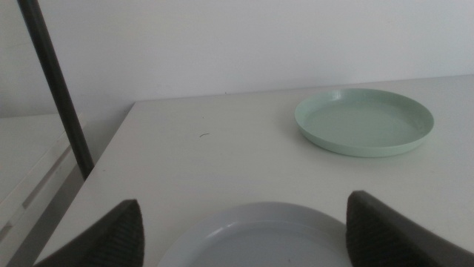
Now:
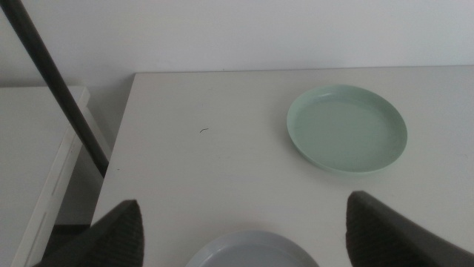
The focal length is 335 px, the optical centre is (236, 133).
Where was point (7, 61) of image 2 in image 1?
[7, 90]
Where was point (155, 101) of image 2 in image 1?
[154, 118]
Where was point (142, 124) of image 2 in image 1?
[137, 135]
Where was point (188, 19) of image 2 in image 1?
[188, 34]
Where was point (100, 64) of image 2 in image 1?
[100, 91]
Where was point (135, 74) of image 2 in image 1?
[134, 102]
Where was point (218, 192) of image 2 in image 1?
[219, 181]
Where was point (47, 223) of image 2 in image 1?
[12, 231]
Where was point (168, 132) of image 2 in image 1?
[164, 138]
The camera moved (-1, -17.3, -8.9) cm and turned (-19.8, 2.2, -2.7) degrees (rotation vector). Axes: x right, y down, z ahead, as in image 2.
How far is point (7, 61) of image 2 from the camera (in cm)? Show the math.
Match in image 1: (7, 90)
Lens distortion: small
With the camera's turn undone = (7, 90) rotated by (19.8, -2.2, 2.7) degrees = (-37, -56)
Disparity in y = -56 - 61 = -117 px
Pixels from centre = -56 - 133 = -189 px
Depth = (focal length × move down - pixels from centre × move ahead) / disparity = (335 × (-17.3) - (-189) × (-8.9)) / (-117) = (-5795.5 - 1682.1) / (-117) = -7477.6 / (-117) = 63.9 cm
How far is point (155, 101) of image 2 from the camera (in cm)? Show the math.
Match in image 1: (154, 118)
Lens distortion: small
With the camera's turn undone = (154, 118) rotated by (19.8, -2.2, 2.7) degrees = (136, -10)
Disparity in y = -10 - 101 = -111 px
Pixels from centre = -10 - 133 = -143 px
Depth = (focal length × move down - pixels from centre × move ahead) / disparity = (335 × (-17.3) - (-143) × (-8.9)) / (-111) = (-5795.5 - 1272.7) / (-111) = -7068.2 / (-111) = 63.7 cm
